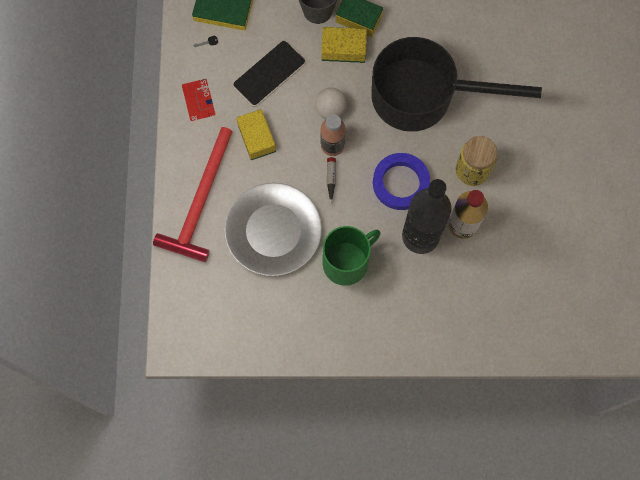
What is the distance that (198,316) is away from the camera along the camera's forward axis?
1.962 metres

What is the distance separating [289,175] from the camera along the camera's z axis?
80.37 inches

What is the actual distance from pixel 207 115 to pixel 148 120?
0.727m

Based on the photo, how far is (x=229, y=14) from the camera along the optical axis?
2112mm

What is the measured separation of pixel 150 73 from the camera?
110.14 inches

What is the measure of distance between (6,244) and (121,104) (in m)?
1.030

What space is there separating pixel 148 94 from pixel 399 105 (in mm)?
959

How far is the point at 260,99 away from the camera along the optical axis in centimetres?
207.8

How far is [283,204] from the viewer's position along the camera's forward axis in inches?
79.49

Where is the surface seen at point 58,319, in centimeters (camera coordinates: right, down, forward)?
(-52.3, 15.9, 200.2)

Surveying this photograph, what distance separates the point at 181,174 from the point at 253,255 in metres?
0.230

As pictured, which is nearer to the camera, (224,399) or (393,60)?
(393,60)

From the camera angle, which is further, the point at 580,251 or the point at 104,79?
the point at 104,79

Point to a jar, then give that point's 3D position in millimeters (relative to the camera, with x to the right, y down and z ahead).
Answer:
[476, 160], at (302, -154, 1933)

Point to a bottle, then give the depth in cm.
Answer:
(468,214), 187.8 cm

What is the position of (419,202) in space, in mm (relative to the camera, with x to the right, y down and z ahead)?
(179, -67, 1795)

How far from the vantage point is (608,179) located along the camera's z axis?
6.687ft

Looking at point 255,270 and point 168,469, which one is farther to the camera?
point 168,469

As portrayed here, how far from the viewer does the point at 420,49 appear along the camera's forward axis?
2.062 meters
